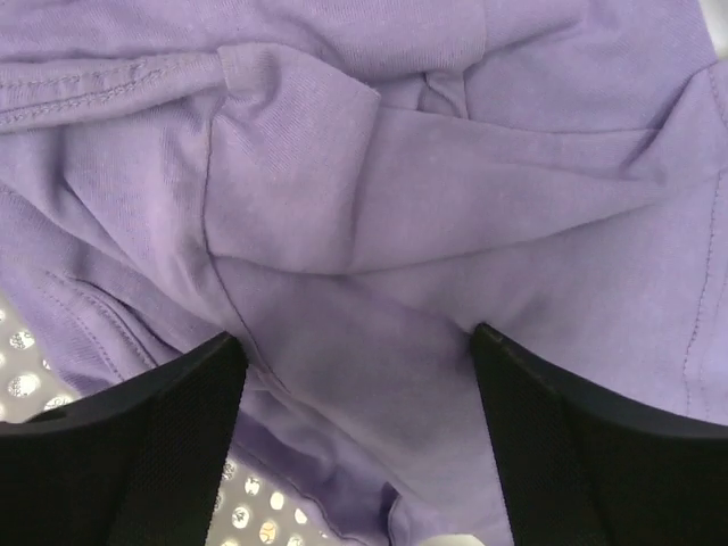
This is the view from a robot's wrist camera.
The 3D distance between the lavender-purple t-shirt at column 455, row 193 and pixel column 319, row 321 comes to 55 mm.
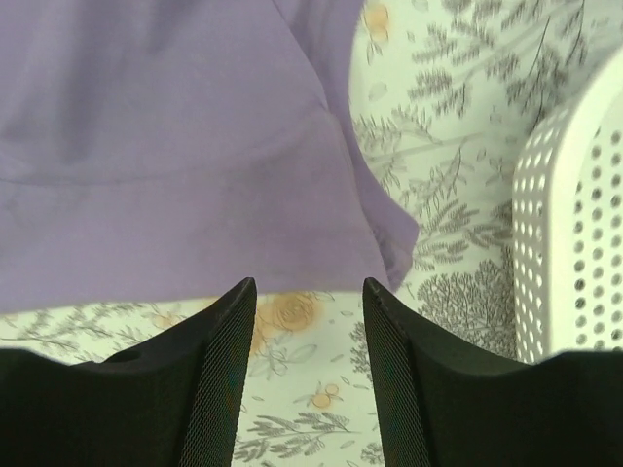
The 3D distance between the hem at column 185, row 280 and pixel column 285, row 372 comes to 89 mm.
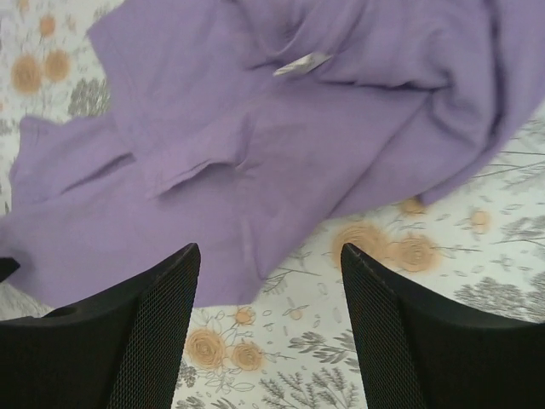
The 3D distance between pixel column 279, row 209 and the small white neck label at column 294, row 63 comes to 109 mm.
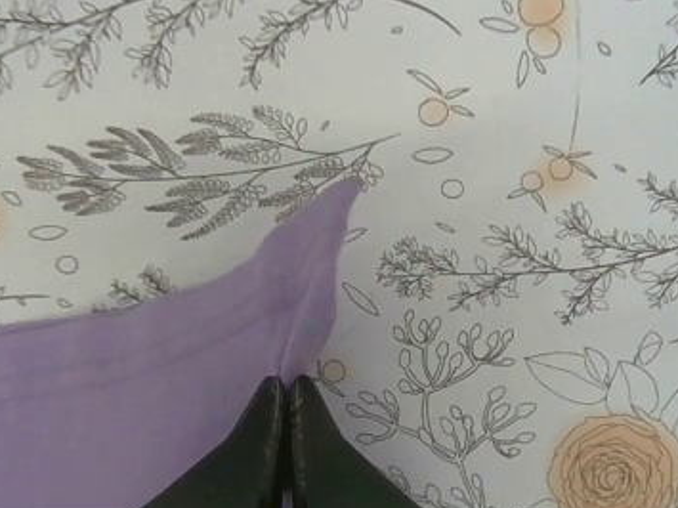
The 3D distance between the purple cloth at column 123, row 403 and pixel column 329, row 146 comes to 100 mm.
